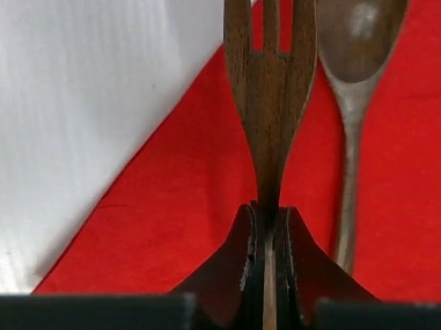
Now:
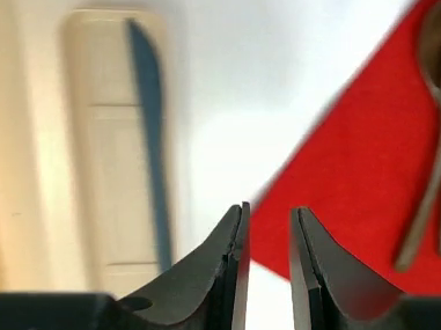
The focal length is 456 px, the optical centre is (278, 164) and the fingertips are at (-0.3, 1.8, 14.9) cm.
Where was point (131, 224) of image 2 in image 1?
out of view
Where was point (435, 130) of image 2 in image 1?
[340, 139]
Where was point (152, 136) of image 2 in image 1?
out of view
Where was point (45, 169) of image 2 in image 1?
out of view
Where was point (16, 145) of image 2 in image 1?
out of view
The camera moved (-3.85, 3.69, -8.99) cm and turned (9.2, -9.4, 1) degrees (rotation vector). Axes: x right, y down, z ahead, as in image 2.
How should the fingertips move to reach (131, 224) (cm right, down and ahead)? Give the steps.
Match in image 1: out of view, so can't triangulate
Depth ~ 26.0 cm
Right of the camera = (x - centre x) * depth / focal length = (131 - 278) * 26.0 / 456 = -8.4 cm
Down from the camera = (y - centre y) * depth / focal length = (224 - 164) * 26.0 / 456 = 3.4 cm
Offset = (right, down, depth) - fingertips = (-8.4, 3.4, 26.0) - (-0.3, 1.8, 14.9) = (-8.1, 1.6, 11.1) cm
Would the fingertips close on that exact spot? no
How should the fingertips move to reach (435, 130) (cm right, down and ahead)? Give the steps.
Match in image 1: (340, 139)
Lens distortion: small
With the camera's turn undone = (340, 139) rotated by (-9.2, 9.4, -1) degrees = (419, 211)
Disparity in y = 211 - 130 = 81 px
Pixels from centre = 211 - 164 = 47 px
Depth = (focal length * move down - pixels from centre * move ahead) / disparity = (456 * 3.69 - 47 * (-8.99)) / 81 = (1682.64 - (-422.53)) / 81 = 2105.17 / 81 = 26.0 cm
Right of the camera = (x - centre x) * depth / focal length = (435 - 278) * 26.0 / 456 = 9.0 cm
Down from the camera = (y - centre y) * depth / focal length = (130 - 164) * 26.0 / 456 = -1.9 cm
Offset = (right, down, depth) - fingertips = (9.0, -1.9, 26.0) - (-0.3, 1.8, 14.9) = (9.3, -3.7, 11.1) cm
Would the fingertips close on that exact spot? no
